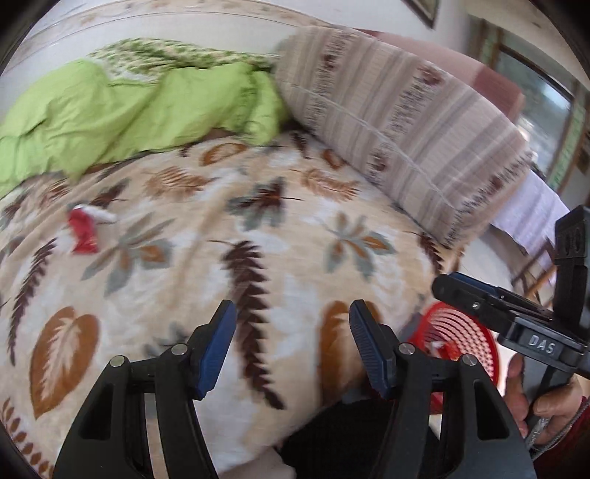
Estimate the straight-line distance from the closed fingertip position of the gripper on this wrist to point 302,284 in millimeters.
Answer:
168

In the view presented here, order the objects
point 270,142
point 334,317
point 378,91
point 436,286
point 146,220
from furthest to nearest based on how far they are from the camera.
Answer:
1. point 270,142
2. point 378,91
3. point 146,220
4. point 334,317
5. point 436,286

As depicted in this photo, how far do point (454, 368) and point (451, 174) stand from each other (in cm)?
42.3

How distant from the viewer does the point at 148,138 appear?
1.568 feet

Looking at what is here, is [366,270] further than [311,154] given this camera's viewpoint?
No

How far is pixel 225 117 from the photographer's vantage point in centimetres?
60.6

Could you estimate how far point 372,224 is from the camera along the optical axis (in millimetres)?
433

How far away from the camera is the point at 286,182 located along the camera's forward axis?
1.600 feet

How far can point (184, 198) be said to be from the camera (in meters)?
0.38

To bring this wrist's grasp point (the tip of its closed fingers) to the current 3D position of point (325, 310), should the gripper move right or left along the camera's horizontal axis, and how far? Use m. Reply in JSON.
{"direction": "right", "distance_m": 0.040}

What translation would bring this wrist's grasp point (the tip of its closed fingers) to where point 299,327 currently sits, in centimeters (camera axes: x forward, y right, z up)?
(12.1, 0.7, -6.0)

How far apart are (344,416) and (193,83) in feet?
2.72

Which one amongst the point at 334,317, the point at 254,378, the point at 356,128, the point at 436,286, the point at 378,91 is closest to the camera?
the point at 436,286

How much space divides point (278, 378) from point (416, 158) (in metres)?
0.47

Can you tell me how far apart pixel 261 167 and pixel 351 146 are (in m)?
0.25

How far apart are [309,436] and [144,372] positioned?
207mm

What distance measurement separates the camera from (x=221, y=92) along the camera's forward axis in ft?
1.75

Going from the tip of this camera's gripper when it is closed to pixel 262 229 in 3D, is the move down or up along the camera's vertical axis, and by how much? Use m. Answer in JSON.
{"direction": "up", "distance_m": 0.060}

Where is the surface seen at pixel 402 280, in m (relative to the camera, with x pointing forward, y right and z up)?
(0.344, 0.181, -0.059)

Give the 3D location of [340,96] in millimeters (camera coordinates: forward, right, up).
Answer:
(500, 125, 395)

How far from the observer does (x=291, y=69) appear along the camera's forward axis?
0.55 m

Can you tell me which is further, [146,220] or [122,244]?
[146,220]

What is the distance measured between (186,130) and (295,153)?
322 mm

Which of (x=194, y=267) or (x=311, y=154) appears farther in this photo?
(x=311, y=154)

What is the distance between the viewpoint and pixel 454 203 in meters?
0.35

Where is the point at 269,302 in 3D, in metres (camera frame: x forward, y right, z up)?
(0.266, -0.029, -0.069)

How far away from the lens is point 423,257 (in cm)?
40.1
